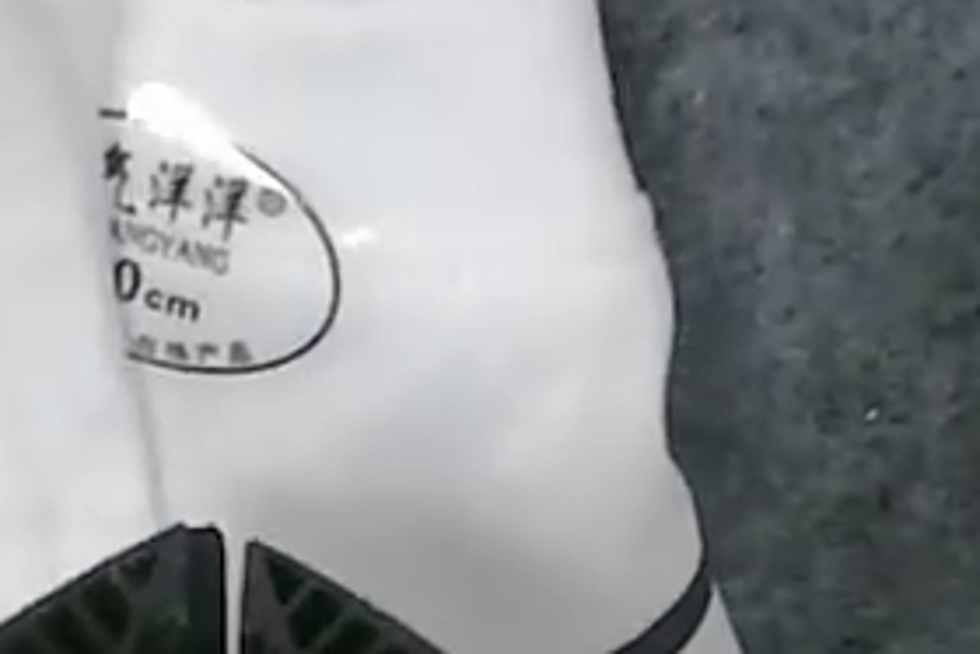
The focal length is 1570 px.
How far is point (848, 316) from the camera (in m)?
0.158
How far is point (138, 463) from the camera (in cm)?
13.8
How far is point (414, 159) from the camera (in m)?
0.128
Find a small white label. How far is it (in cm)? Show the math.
Location: (225, 267)
Edge pixels: (108, 239), (321, 220)
Apparent span = √((321 − 108)² + (239 − 220)²) = 214 px
Actual span ≈ 1.8 cm
Depth = focal length × actual span / apparent span = 1570 × 1.8 / 214 = 13.2 cm
